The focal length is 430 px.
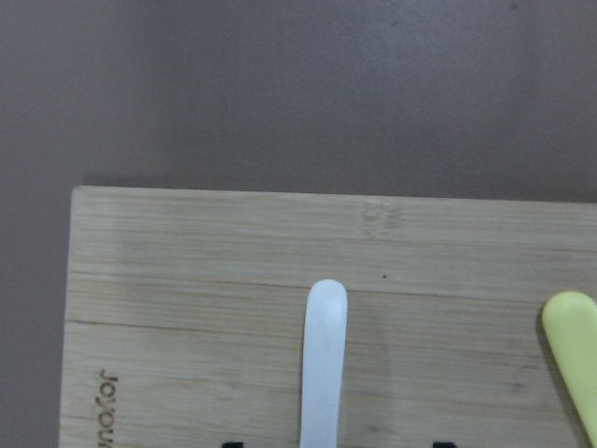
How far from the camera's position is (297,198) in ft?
0.63

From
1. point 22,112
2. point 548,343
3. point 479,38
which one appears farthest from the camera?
point 22,112

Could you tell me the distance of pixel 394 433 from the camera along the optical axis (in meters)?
0.18

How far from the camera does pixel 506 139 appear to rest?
19.8 centimetres

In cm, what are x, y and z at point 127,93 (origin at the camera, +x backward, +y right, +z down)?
(-21.9, -8.7, -6.5)

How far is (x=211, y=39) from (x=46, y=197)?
0.384 ft

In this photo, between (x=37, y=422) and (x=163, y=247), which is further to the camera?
(x=37, y=422)

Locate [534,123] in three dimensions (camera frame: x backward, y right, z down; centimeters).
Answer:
(-19.7, 10.7, -4.5)

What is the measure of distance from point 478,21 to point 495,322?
0.451 feet

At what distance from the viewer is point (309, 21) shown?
0.688ft

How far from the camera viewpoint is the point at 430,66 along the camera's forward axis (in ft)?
0.67

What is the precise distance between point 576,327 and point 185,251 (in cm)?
16.6

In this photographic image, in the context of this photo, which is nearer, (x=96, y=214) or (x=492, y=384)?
(x=492, y=384)

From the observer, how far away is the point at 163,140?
0.709 ft

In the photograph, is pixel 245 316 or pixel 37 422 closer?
pixel 245 316

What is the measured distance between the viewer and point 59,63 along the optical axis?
223 millimetres

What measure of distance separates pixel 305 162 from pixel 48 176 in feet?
0.44

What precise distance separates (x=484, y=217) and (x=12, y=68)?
24.7 cm

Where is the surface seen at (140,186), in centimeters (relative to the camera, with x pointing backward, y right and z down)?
(-21.7, -8.0, -1.8)

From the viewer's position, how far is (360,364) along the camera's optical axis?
18.7 cm

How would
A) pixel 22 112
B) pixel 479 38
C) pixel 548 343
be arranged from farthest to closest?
1. pixel 22 112
2. pixel 479 38
3. pixel 548 343

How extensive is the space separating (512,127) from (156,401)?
0.675 ft

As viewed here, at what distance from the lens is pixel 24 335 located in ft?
0.73
